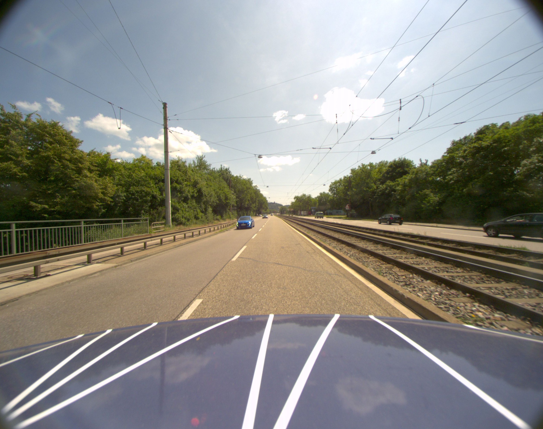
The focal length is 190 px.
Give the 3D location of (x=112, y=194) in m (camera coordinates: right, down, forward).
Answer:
(-10.81, -1.34, 13.20)

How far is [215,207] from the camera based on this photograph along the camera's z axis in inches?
1521

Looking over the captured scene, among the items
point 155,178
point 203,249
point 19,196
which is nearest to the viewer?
point 203,249

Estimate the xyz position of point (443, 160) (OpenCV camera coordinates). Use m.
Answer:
(23.76, -7.40, 26.92)

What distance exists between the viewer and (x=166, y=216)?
18.4 m

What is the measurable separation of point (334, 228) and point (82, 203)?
19.9 metres

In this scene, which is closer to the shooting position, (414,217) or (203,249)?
(203,249)

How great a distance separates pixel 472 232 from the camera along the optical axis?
53.8 ft

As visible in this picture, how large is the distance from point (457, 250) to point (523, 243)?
19.7ft

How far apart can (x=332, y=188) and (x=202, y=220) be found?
6002cm

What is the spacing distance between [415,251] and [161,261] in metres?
9.72

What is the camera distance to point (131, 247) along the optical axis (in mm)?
7505

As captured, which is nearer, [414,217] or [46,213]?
[46,213]

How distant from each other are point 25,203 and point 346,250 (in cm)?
1630

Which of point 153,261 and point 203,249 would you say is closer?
point 153,261

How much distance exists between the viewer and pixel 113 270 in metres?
6.03

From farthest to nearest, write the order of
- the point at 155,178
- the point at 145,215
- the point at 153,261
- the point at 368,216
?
1. the point at 368,216
2. the point at 155,178
3. the point at 145,215
4. the point at 153,261

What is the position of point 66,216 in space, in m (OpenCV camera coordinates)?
(-12.48, 0.12, 11.78)

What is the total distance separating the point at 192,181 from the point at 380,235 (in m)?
22.9

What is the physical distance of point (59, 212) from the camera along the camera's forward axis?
1102 centimetres

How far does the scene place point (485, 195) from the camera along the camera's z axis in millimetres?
21764

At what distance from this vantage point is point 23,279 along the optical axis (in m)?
5.13

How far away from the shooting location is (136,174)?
19392mm
